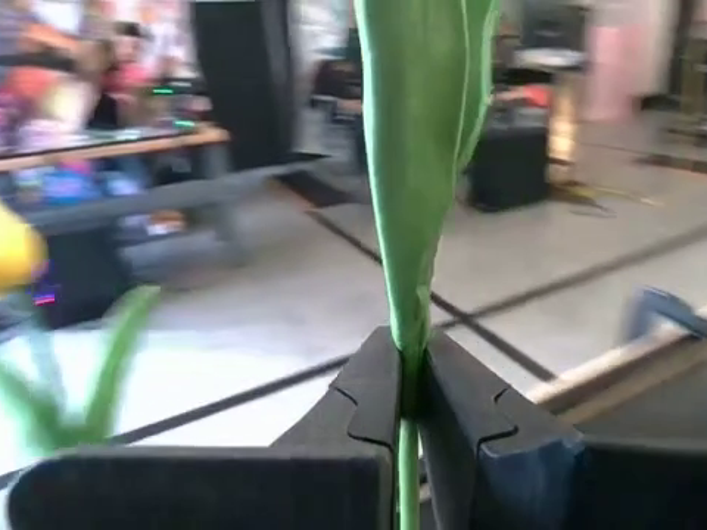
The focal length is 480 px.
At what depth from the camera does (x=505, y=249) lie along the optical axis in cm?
307.1

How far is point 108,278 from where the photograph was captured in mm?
2554

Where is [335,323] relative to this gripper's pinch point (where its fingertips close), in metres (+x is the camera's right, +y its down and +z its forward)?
(-0.103, 0.269, 2.271)

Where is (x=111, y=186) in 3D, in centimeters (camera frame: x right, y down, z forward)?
(-144.1, -46.9, 286.4)

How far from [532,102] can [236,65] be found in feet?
7.588

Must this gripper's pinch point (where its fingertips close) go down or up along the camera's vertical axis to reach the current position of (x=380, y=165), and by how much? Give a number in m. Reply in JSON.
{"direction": "up", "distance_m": 0.038}

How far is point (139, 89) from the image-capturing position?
2.896 m

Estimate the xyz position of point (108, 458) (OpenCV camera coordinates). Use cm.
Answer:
(-1.8, 1.4, 3.5)

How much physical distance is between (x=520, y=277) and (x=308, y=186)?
251.4 centimetres

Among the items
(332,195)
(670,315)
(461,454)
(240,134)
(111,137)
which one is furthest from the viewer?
(332,195)

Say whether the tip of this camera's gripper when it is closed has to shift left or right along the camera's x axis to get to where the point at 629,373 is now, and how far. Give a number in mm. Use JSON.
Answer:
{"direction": "right", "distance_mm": 297}

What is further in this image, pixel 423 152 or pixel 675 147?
pixel 675 147

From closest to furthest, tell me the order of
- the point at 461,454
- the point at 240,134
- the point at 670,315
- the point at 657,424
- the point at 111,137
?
the point at 461,454 < the point at 657,424 < the point at 670,315 < the point at 111,137 < the point at 240,134

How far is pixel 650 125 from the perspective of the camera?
15.743 ft

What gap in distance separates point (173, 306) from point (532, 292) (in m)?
1.965

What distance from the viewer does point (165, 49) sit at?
2.973 m

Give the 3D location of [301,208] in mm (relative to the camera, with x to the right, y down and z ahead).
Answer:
(-439, -479, 4058)

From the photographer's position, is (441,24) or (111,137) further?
(111,137)

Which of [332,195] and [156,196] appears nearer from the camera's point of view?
[156,196]

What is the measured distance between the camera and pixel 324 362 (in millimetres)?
2088

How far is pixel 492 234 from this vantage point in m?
3.332

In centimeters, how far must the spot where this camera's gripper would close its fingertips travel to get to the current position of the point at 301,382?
194.6

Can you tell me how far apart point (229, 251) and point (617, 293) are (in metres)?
2.413

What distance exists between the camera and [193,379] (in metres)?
2.050

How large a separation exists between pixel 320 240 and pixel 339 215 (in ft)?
1.767

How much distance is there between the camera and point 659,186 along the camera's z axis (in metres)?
3.920

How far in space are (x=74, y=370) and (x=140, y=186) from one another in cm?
124.2
